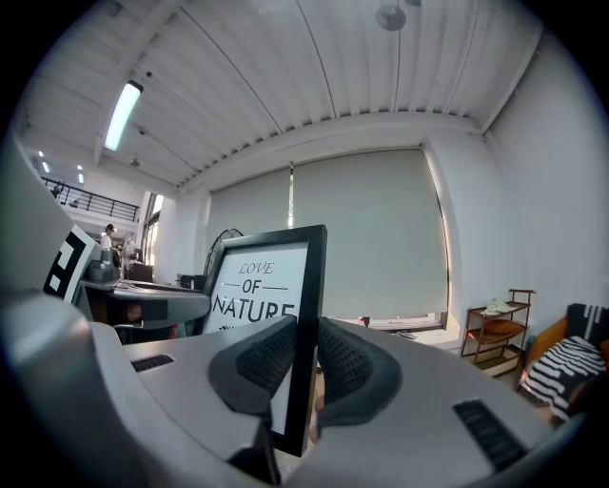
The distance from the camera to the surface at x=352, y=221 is one hundred seventy-five centimetres.
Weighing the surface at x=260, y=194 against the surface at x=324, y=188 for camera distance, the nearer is the surface at x=324, y=188.
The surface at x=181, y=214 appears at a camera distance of two hundred eighty-one centimetres.
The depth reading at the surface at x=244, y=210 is two hundred thirty-six centimetres.
